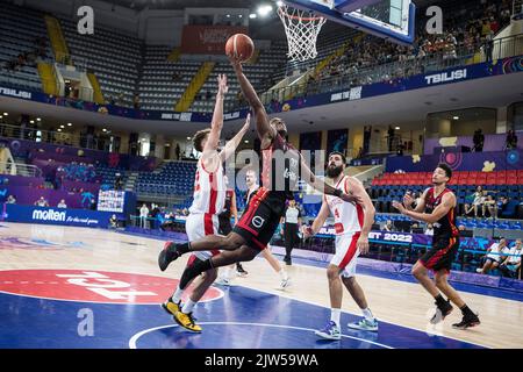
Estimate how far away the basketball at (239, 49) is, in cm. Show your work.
Opposite edges: (225, 47), (254, 47)
Real size ≈ 28.2 cm
Size in pixels = 254 - 225 = 29 px
Focal length ≈ 500 px
Distance from the camera = focal length * real size / size in pixels = 500 * 28.2 / 29 = 486.2 cm
